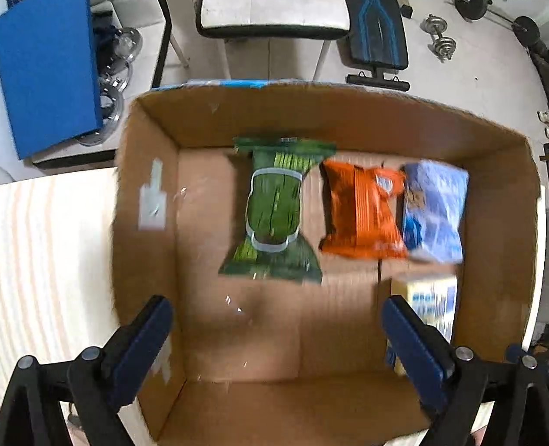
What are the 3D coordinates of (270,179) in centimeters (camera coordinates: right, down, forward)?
(-0.3, -3.1, 18.9)

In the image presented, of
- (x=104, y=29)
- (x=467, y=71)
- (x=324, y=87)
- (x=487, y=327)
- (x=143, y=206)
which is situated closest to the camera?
(x=324, y=87)

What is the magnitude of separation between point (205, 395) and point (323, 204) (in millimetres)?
213

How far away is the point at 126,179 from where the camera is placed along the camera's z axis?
0.469 feet

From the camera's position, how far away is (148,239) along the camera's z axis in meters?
0.177

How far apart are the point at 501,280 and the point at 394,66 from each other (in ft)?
3.419

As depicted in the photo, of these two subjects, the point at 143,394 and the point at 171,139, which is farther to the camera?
the point at 171,139

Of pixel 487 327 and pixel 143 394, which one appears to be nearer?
pixel 143 394

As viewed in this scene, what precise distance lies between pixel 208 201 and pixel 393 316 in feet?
0.607

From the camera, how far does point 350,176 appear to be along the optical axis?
8.41 inches

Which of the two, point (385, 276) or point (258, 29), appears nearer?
point (385, 276)

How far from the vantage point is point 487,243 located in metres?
0.218

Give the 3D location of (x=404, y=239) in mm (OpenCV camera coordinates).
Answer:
(124, 16, 235)

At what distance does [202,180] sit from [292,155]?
8.9 centimetres

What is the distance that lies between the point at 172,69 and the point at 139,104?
3.290 feet

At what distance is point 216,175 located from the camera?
23.5 centimetres

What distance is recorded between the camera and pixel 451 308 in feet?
0.671

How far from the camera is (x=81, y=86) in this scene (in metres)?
0.425

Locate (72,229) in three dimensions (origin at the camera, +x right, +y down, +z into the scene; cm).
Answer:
(-22.3, 0.9, 23.4)

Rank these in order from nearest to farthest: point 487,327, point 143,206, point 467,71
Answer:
point 143,206 < point 487,327 < point 467,71

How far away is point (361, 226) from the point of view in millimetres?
206

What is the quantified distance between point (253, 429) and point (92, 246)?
0.771ft

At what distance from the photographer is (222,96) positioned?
143 millimetres
